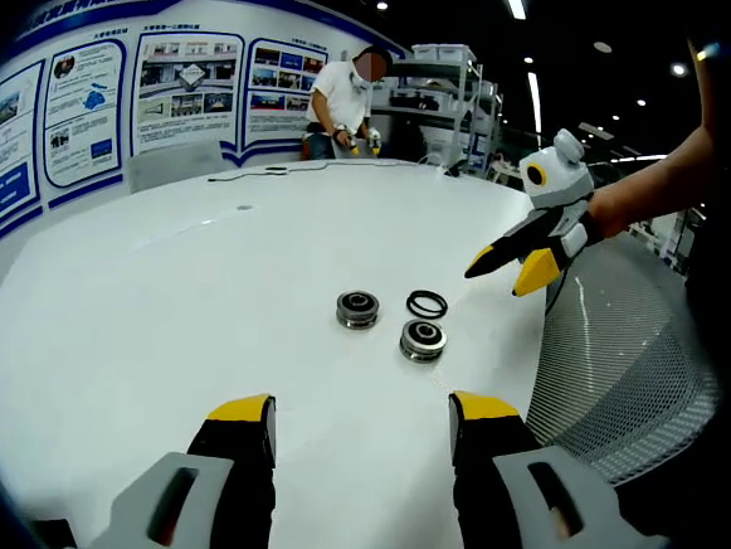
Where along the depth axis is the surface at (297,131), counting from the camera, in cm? approx. 242.2 cm
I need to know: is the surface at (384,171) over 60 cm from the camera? yes
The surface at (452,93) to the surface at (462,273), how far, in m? approx. 2.640 m
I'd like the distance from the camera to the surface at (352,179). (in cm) approx. 91.7 cm
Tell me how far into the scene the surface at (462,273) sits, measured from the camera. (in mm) approx. 377 mm
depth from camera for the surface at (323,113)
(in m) approx. 1.372 m
